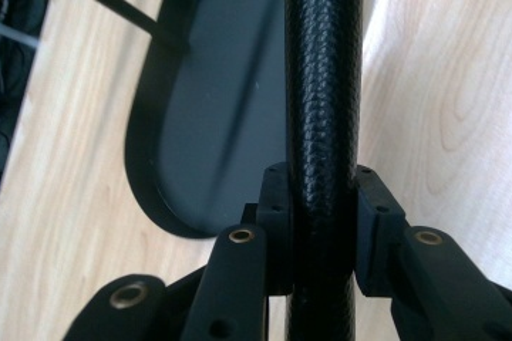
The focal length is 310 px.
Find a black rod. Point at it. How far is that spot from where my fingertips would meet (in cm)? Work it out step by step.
Where the fingertips would meet: at (313, 191), depth ≈ 11.4 cm
Black rod: at (322, 91), depth ≈ 8.5 cm
Forward = object depth − fingertip depth = 8.5 − 11.4 = -2.9 cm
Right of the fingertips ≈ 0.0 cm
Down from the fingertips ≈ -2.9 cm
Distance = √(forward² + right² + down²) = √((-2.9)² + 0.0² + (-2.9)²) = 4.1 cm
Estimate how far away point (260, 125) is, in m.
0.253
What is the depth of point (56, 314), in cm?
32.8
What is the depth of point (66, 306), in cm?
32.3
